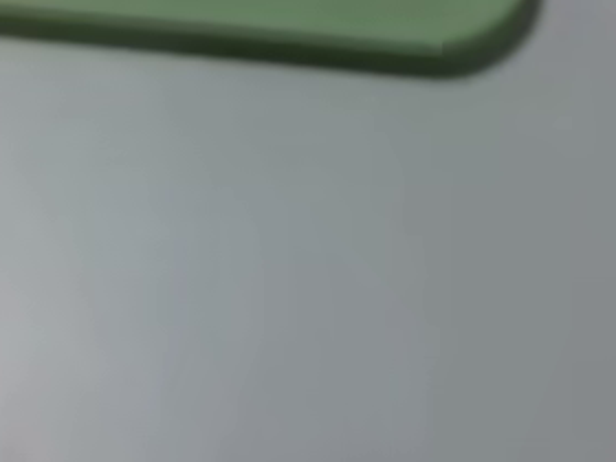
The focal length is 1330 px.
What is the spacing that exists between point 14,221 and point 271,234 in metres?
0.073

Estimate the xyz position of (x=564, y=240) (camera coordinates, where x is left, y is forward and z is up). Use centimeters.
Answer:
(-7.3, 37.9, -0.3)

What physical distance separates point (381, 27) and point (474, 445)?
13.1 cm

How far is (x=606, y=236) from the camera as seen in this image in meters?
0.380

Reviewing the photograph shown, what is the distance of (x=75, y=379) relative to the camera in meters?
0.362

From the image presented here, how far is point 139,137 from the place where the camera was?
0.393 m

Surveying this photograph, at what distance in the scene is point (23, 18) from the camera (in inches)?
15.78

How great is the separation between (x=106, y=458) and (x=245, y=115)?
109 mm

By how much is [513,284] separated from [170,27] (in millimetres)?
128

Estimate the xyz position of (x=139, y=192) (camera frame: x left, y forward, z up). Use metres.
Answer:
(0.049, 0.385, 0.011)

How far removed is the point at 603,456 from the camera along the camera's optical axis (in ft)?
1.162

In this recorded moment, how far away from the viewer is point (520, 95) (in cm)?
39.8

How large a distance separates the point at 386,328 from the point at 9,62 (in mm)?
140

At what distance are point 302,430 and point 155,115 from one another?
0.345 feet

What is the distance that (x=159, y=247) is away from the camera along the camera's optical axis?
0.378 m

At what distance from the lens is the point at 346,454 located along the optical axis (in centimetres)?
35.5

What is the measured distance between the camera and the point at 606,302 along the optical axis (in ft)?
1.219

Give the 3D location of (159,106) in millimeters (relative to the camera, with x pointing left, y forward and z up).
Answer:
(44, 397, 37)
